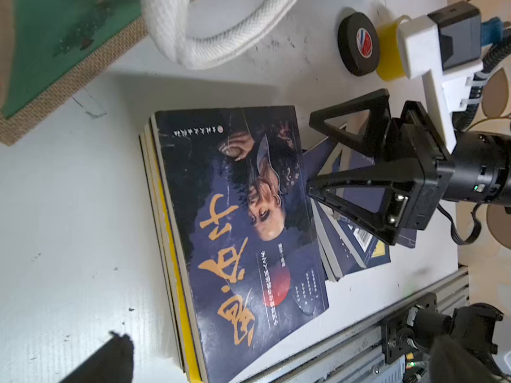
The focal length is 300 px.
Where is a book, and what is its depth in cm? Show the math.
Location: (230, 167)
Endpoints: (215, 109), (260, 355)
Size in pixels = √((260 − 215)² + (355 − 109)²) = 250 px
Real size ≈ 20.5 cm
Distance from the camera = focal length × real size / size in pixels = 300 × 20.5 / 250 = 24.6 cm
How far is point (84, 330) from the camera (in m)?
0.236
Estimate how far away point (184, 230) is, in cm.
22.9
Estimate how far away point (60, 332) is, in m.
0.227
